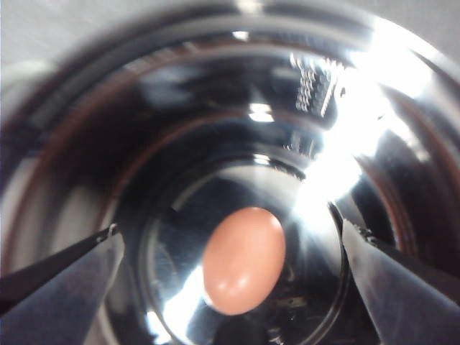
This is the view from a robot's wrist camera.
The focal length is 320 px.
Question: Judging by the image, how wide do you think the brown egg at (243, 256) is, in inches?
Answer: 1.8in

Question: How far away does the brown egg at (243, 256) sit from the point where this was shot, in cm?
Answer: 16.7cm

